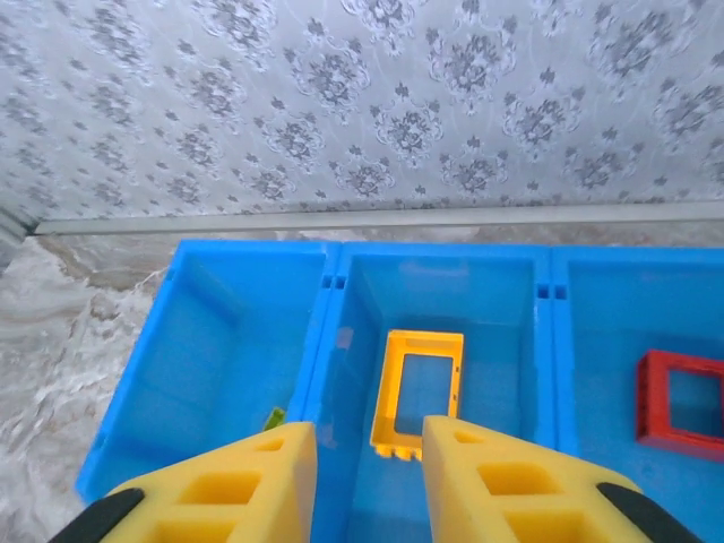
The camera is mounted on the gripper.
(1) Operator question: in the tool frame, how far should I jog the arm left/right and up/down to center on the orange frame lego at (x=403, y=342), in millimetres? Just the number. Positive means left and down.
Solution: [-34, 146]
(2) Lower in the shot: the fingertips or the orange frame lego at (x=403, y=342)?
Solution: the fingertips
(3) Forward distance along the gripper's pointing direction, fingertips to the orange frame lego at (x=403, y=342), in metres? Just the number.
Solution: 0.251
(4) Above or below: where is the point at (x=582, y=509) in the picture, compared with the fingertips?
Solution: below
